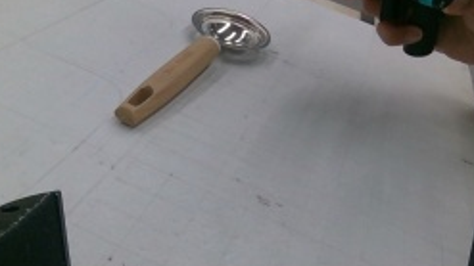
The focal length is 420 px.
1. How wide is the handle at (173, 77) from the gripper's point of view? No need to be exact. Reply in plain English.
From the image, the width of the handle at (173, 77) is estimated at 2 cm.
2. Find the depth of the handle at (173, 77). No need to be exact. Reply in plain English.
Relative to the camera, the handle at (173, 77) sits at a depth of 29 cm.
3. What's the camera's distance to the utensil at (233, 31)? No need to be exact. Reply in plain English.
The distance from the camera to the utensil at (233, 31) is 38 cm.
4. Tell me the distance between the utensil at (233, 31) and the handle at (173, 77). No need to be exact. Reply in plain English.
In the real scene, the utensil at (233, 31) and the handle at (173, 77) are separated by 12 cm, point to point.
